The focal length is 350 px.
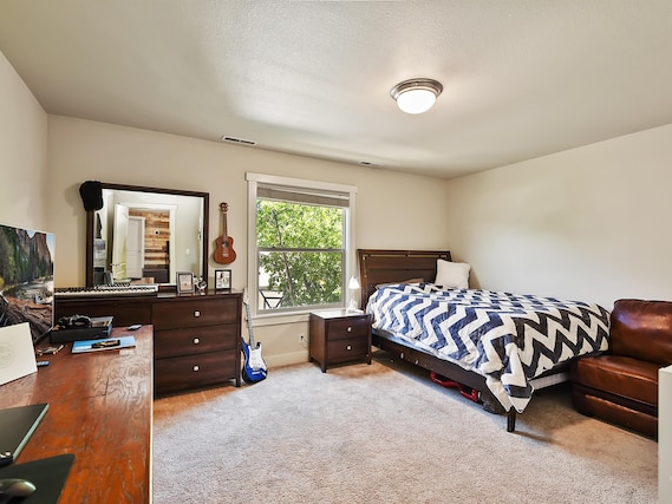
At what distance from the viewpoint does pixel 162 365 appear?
2926 mm

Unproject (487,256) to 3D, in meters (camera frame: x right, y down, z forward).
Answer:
(2.00, 0.06, 4.53)

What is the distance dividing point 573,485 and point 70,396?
2372mm

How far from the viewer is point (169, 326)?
2944mm

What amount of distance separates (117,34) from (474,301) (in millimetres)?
3346

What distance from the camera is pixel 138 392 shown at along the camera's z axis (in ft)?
3.93

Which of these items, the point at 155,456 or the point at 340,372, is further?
the point at 340,372

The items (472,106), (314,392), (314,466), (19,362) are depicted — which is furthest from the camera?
(314,392)

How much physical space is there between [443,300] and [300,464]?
1976mm

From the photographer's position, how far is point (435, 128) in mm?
3051

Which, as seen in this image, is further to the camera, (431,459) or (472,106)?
(472,106)

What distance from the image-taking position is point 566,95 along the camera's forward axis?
2379 mm

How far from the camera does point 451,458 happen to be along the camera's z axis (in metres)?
2.10

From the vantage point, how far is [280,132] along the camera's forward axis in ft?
10.6

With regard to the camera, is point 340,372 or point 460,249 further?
point 460,249

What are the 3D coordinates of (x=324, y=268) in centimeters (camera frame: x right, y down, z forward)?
(-14, 20, 432)

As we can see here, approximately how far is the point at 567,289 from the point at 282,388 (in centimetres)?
307

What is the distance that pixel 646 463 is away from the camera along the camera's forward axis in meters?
2.00

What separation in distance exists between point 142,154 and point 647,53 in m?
3.78

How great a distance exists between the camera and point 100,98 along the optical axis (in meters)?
2.62

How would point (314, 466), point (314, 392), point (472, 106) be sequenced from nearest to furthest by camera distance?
point (314, 466), point (472, 106), point (314, 392)

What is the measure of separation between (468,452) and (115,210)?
337 cm

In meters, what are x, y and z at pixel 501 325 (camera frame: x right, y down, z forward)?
(1.22, 0.54, 2.52)
